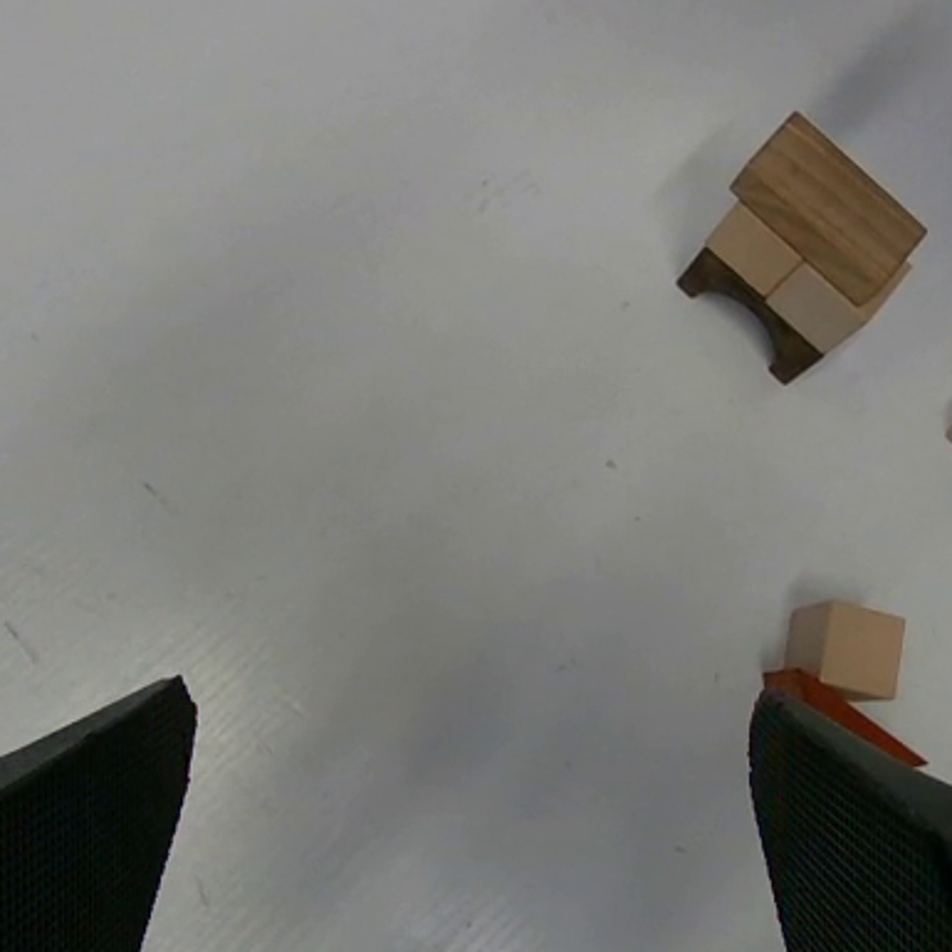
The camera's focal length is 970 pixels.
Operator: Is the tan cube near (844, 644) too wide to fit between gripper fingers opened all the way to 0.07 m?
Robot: No.
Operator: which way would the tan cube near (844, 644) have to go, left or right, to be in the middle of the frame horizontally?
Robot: Left.
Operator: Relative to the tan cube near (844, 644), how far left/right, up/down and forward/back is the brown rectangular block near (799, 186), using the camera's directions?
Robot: Left 0.024 m, then up 0.148 m, then back 0.028 m.
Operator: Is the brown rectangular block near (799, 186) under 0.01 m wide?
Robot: No.
